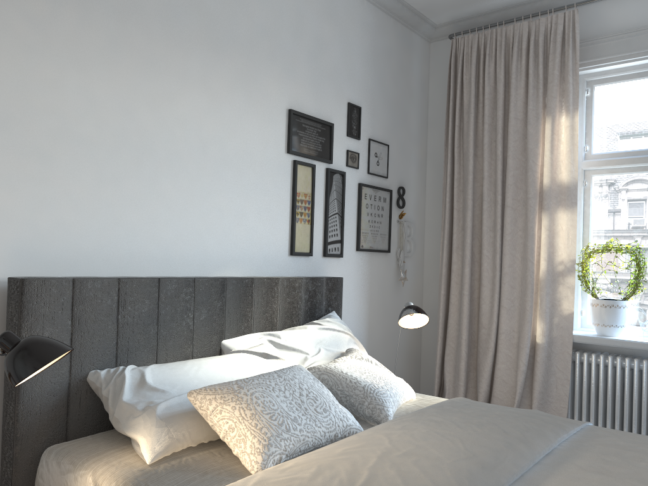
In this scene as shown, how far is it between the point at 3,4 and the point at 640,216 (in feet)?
10.9

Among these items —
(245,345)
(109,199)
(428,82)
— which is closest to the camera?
(109,199)

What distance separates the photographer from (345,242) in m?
3.34

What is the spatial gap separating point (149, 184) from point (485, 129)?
2.21 meters

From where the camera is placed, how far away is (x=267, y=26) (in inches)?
110

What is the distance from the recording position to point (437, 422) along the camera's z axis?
1829mm

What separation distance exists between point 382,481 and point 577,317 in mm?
2545

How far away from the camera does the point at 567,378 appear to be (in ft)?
10.6

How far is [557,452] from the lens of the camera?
5.85ft

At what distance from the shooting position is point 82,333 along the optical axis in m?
1.91

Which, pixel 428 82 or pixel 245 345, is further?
pixel 428 82

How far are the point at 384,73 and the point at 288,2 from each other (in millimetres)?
928

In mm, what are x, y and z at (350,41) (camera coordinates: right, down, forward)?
(156, -1261, 3339)

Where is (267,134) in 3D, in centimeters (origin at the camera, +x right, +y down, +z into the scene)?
(-28, -60, 281)

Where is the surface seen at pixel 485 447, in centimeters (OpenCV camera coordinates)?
(47, 56, 162)

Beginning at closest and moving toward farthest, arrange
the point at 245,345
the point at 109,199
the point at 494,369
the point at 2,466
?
the point at 2,466 → the point at 109,199 → the point at 245,345 → the point at 494,369

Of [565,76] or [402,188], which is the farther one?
[402,188]

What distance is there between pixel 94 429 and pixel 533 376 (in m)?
2.44

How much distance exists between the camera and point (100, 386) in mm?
1899

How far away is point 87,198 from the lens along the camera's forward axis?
2.08m

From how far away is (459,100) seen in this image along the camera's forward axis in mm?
3685

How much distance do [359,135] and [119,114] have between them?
5.27 ft

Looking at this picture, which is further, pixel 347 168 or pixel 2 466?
pixel 347 168
